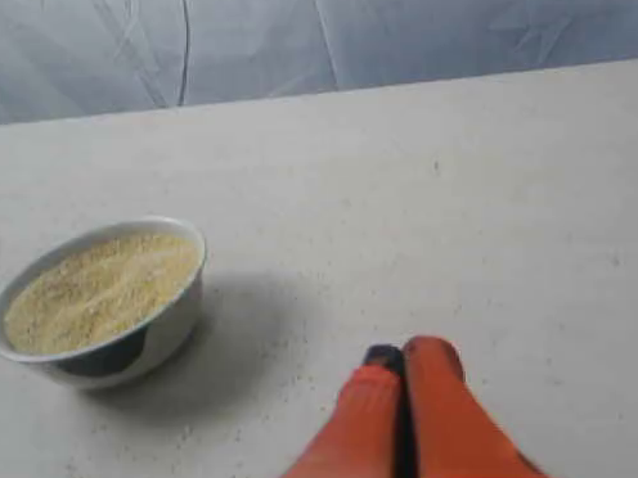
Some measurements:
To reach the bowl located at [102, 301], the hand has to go left.
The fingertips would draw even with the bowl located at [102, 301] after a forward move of 10 in.
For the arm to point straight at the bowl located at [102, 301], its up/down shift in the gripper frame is 4 in down.
